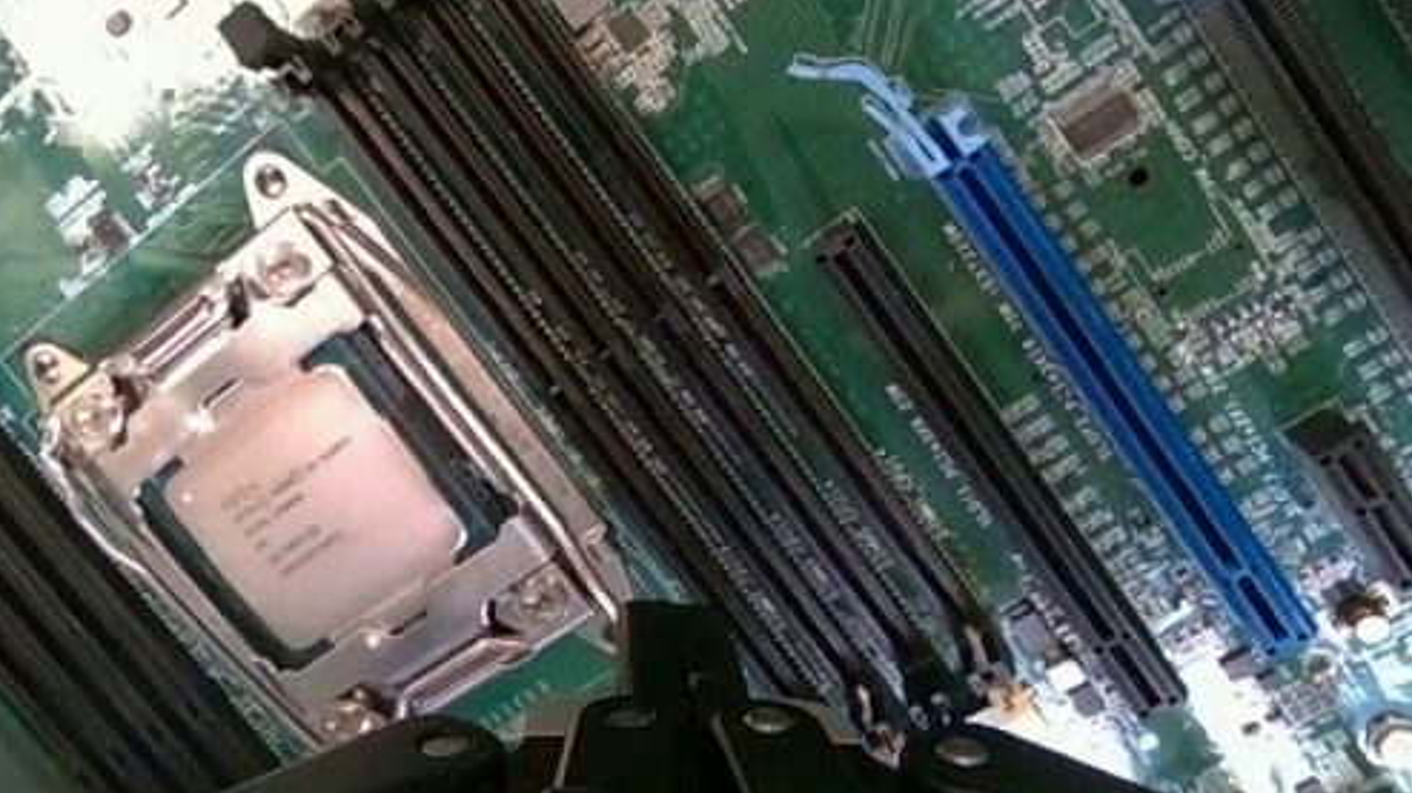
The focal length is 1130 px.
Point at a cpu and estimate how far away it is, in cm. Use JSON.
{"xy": [307, 502], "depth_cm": 19.0}
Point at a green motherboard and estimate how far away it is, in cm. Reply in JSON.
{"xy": [620, 61], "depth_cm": 17.0}
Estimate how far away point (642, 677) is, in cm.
12.6
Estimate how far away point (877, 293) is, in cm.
16.3
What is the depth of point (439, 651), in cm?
19.6
